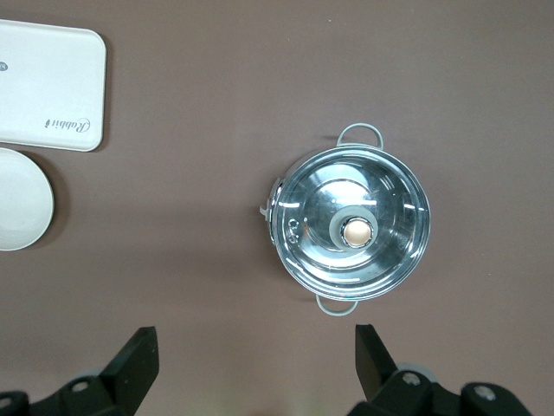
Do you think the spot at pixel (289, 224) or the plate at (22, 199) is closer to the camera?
The spot at pixel (289, 224) is the nearer one.

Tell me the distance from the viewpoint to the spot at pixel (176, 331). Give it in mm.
Maybe 684 millimetres.

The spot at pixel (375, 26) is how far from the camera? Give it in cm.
Its depth is about 60.1 centimetres.

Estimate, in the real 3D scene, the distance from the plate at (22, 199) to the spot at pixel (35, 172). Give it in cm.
Roughly 6.6 centimetres in a straight line.

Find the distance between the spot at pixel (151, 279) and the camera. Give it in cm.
About 67.3 centimetres.

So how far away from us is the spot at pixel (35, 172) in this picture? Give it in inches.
Approximately 25.1 inches.

